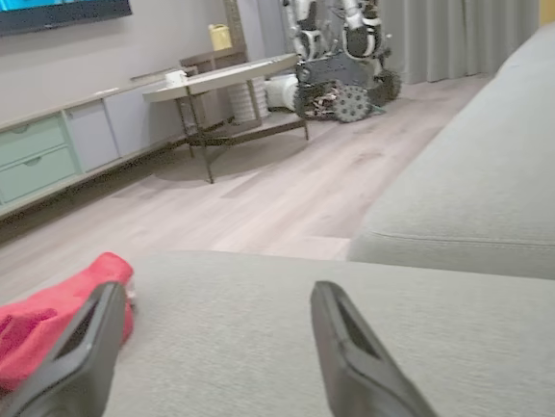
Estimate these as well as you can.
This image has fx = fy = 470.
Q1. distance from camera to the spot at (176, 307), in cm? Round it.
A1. 44 cm, roughly.

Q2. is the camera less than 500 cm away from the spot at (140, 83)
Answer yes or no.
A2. Yes.

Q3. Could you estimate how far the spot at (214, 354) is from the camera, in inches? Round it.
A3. 14 in from the camera.

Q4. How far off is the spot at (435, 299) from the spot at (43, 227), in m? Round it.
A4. Best guess: 2.09 m.

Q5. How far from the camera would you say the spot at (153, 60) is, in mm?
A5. It's roughly 3016 mm from the lens.

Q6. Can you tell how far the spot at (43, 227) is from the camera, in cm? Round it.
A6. I'd say 209 cm.

